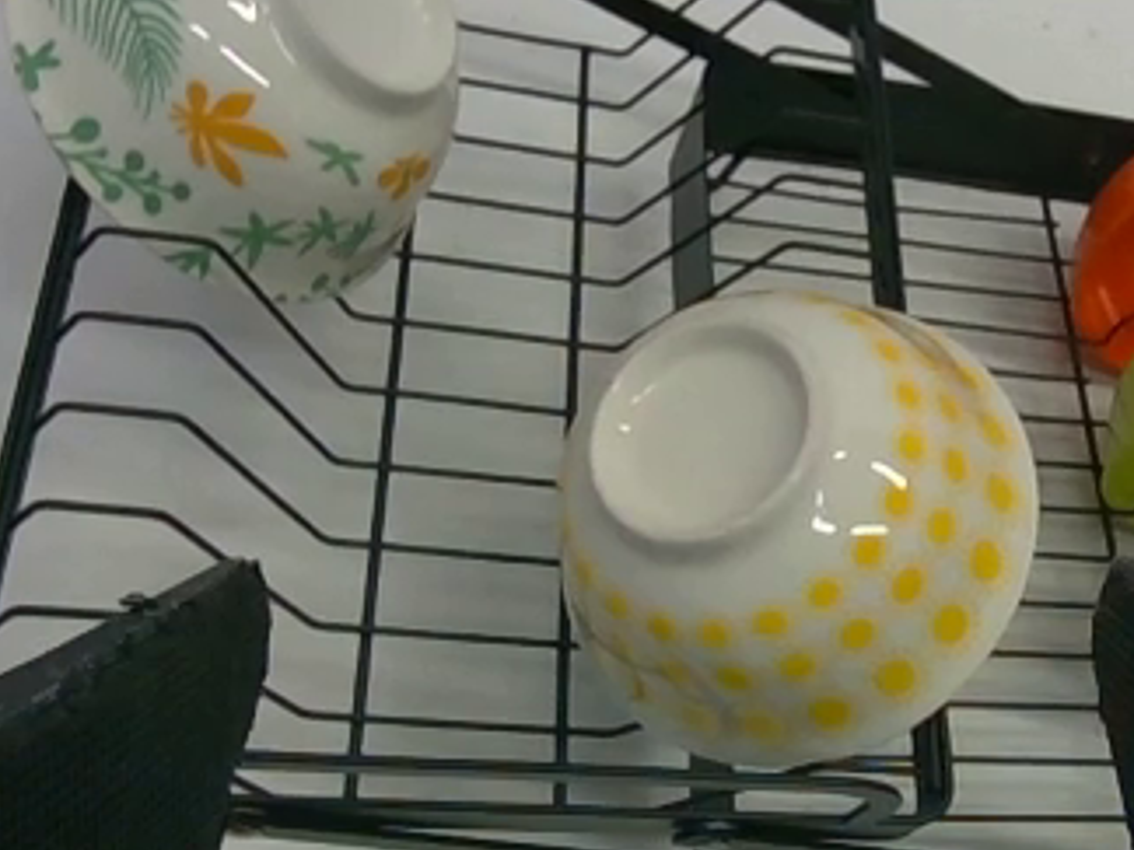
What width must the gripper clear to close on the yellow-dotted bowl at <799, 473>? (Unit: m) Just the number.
0.097
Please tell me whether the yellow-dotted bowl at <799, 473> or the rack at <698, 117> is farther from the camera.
rack
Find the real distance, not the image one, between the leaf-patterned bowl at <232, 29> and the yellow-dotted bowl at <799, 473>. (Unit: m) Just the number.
0.144
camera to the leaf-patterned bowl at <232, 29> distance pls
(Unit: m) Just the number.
0.271
